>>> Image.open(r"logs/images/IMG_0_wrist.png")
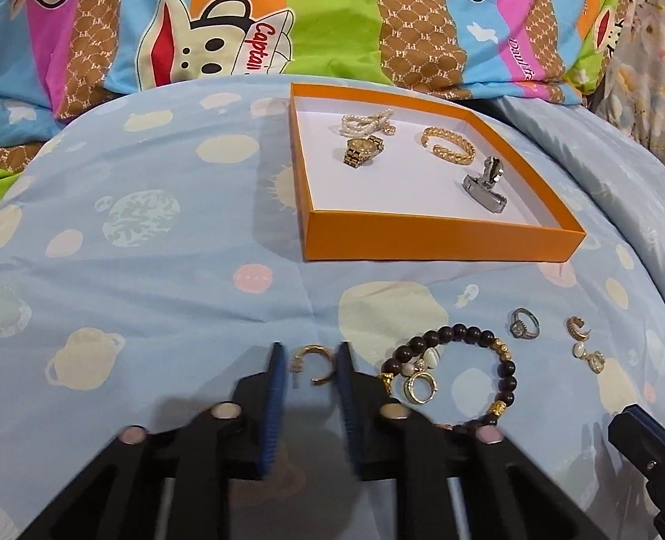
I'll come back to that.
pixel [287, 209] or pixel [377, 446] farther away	pixel [287, 209]
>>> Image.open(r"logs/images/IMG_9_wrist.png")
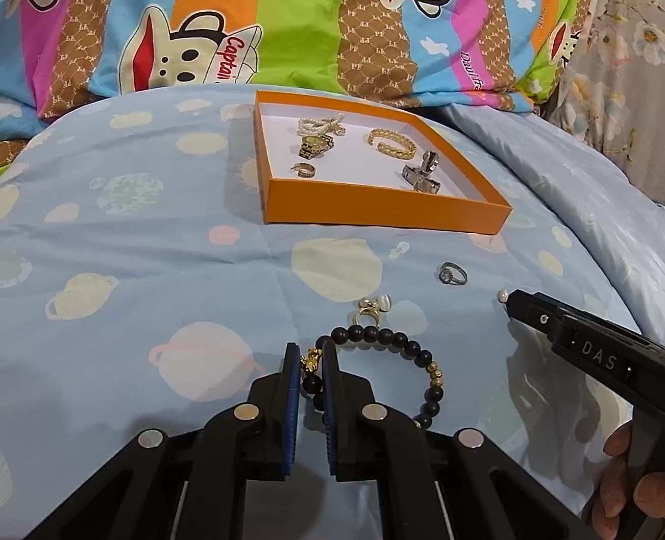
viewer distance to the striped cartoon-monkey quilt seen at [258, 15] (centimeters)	36
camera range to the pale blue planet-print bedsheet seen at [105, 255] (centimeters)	15
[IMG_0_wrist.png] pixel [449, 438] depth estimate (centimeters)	7
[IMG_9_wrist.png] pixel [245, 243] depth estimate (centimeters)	18
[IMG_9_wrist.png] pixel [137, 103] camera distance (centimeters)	30
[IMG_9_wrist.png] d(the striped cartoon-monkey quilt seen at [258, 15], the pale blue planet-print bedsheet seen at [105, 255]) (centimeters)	44
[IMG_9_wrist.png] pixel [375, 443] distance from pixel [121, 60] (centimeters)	52
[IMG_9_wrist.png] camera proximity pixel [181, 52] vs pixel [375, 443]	pixel [375, 443]
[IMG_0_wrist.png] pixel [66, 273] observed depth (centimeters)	13
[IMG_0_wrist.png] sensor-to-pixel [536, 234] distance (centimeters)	17
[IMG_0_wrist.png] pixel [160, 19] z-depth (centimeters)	27
